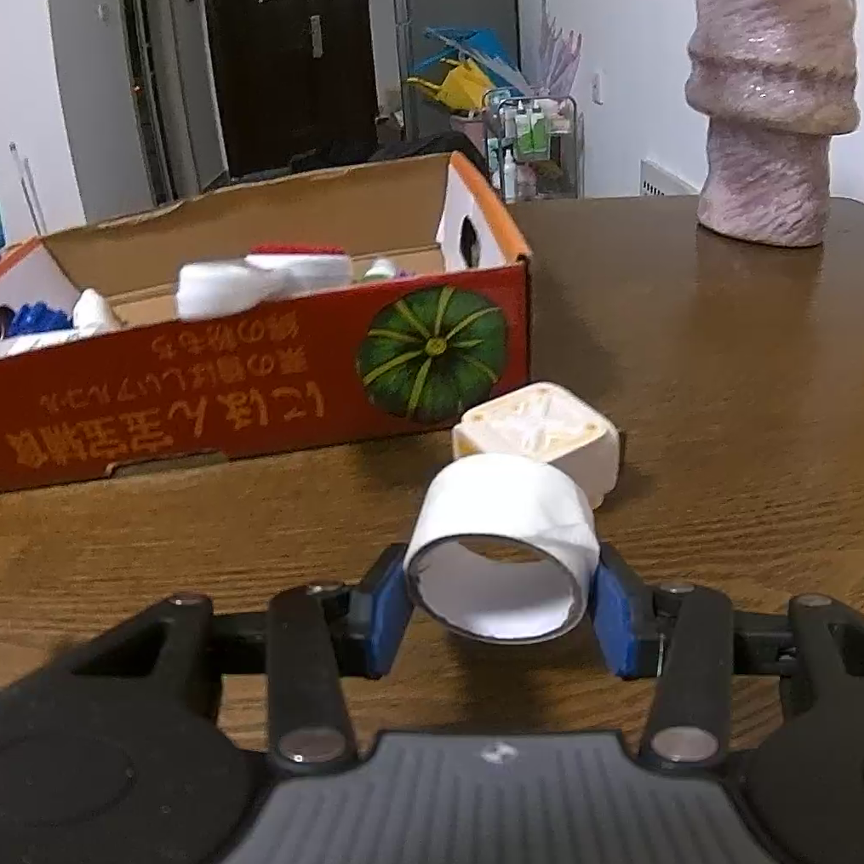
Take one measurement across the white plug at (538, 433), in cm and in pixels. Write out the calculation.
Real size ≈ 5.4 cm
Opposite edges: (472, 409), (621, 463)
Size in the image = √((621 - 472)² + (463 - 409)²) = 158 px
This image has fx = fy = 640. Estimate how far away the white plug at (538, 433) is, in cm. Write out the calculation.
Distance = focal length · real size / size in the image = 640 · 5.4 / 158 = 21.9 cm
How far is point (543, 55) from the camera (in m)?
2.12
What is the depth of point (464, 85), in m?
2.25
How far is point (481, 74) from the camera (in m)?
2.26
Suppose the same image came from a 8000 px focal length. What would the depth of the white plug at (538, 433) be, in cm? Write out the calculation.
Distance = focal length · real size / size in the image = 8000 · 5.4 / 158 = 273.4 cm
